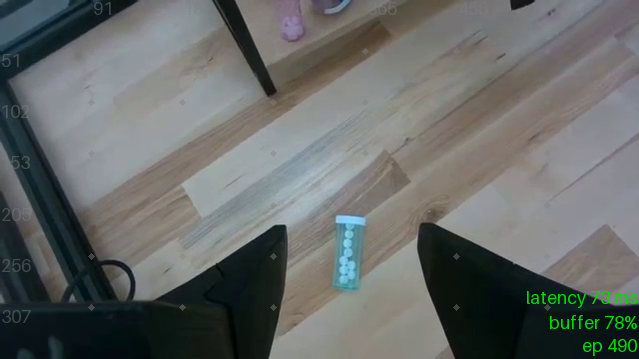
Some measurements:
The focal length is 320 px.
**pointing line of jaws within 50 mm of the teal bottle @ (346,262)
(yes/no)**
No.

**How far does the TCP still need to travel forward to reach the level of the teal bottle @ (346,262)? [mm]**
147 mm.

